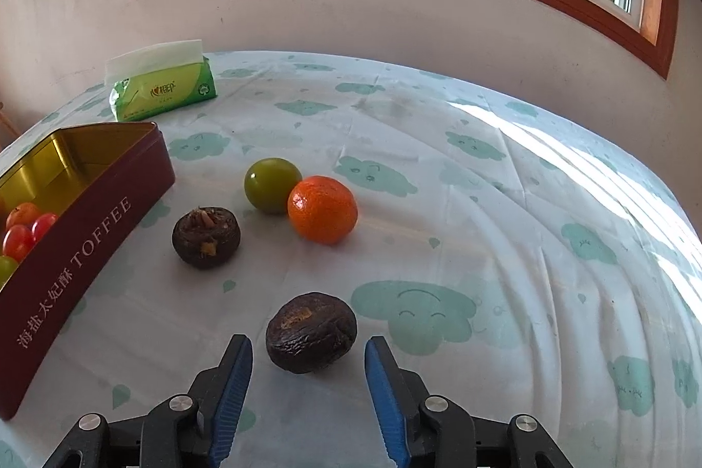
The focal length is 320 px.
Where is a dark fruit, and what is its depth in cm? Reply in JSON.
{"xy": [311, 332], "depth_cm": 12.0}
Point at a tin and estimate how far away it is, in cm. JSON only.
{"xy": [65, 268], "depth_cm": 14.7}
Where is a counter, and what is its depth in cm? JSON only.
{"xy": [485, 232], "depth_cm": 19.3}
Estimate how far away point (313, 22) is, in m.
0.617
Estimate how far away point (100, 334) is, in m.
0.148
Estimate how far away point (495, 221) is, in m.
0.200
